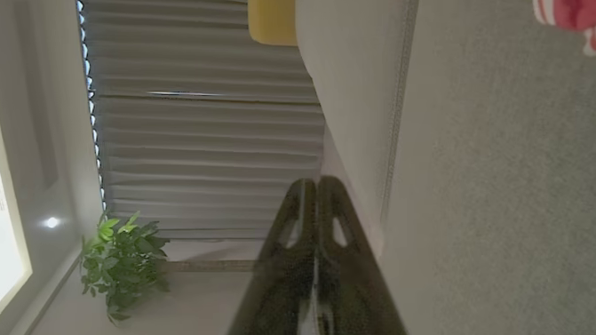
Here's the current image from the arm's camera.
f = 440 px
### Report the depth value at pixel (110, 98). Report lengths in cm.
355.3

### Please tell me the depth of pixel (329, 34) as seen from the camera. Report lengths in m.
0.947

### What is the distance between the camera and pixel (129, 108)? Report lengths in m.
3.602

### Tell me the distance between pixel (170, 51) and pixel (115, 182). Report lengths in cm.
125.6

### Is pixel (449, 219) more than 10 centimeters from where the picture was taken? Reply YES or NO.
YES

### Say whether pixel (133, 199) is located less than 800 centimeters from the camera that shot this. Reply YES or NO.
YES

